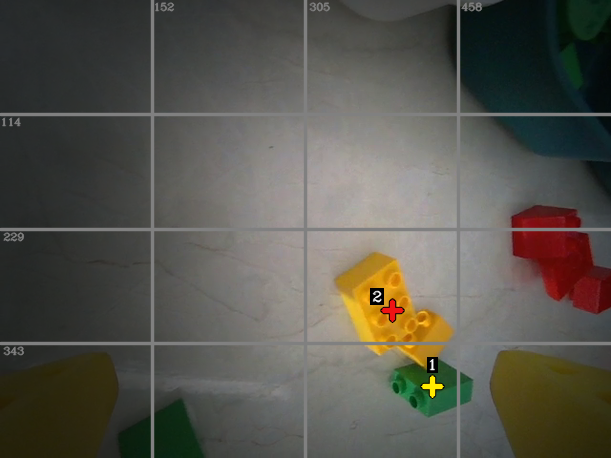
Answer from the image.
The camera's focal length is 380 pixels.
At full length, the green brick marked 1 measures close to 4.4 centimetres.
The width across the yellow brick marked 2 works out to 3.4 centimetres.
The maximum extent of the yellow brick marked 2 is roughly 5.0 centimetres.
